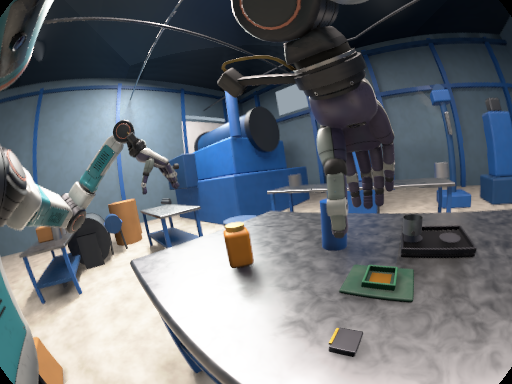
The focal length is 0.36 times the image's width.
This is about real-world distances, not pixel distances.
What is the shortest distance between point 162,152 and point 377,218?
773.2 cm

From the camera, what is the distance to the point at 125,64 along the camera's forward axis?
4534 mm

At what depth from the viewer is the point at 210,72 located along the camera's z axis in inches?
274.06

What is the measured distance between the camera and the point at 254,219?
1.285 meters

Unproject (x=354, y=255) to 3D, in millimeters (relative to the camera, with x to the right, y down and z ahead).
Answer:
(334, 215, 547)

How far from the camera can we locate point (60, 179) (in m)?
3.837

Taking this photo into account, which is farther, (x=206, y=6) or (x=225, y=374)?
(x=206, y=6)

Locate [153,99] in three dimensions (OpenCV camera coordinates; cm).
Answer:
(-436.2, -393.6, 644.7)

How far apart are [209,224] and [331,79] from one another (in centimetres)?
502.7

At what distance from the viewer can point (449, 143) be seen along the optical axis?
7.998 feet

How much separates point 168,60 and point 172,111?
2.370 meters

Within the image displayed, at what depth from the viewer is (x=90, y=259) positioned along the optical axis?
2.235 meters

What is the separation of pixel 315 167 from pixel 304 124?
202.6 centimetres

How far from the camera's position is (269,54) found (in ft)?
20.180

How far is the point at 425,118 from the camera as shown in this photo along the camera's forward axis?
4.380m

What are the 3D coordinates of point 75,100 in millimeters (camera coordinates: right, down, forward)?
(-6669, -3381, 3965)

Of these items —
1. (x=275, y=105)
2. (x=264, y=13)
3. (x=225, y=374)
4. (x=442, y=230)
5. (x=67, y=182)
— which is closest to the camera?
(x=264, y=13)

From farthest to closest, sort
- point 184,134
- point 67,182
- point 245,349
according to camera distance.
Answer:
point 184,134, point 67,182, point 245,349

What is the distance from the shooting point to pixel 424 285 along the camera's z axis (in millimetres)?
283

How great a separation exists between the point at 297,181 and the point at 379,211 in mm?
2071

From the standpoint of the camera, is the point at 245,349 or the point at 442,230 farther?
the point at 442,230

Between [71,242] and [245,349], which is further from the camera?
[71,242]

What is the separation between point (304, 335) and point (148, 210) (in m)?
3.668
